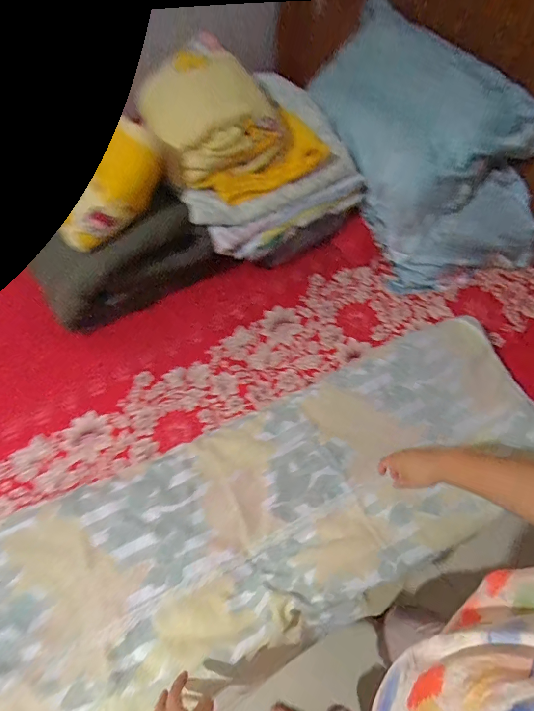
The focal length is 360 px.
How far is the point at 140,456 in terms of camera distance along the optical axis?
2.791 ft

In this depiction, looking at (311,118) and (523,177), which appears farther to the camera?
(311,118)

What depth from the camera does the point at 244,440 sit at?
756 millimetres

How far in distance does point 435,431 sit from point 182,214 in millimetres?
768

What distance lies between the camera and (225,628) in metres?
0.62

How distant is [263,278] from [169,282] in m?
0.26

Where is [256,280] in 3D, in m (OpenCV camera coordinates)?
(-0.029, -0.213, 1.022)

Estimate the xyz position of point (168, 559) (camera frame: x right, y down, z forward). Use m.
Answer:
(-0.183, 0.380, 0.669)

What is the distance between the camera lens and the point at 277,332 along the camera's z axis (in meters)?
1.01

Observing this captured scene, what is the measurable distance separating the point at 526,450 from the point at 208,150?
95.3 cm

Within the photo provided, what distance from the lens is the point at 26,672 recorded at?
1.901ft

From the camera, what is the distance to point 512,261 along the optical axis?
100.1 cm

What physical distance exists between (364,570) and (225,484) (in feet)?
0.99

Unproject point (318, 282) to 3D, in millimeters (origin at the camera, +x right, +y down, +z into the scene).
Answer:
(156, -219, 1079)

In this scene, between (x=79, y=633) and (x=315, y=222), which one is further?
(x=315, y=222)

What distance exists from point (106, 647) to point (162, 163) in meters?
0.95

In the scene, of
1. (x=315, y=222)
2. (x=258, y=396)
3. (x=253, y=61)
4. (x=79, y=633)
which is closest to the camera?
(x=79, y=633)

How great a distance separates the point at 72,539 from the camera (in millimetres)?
675

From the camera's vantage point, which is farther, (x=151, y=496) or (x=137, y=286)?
(x=137, y=286)

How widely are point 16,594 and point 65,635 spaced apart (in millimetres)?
116

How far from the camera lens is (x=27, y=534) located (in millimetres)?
670

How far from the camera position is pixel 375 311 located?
1.02 meters

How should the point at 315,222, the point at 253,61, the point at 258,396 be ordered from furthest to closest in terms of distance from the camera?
the point at 253,61 → the point at 315,222 → the point at 258,396
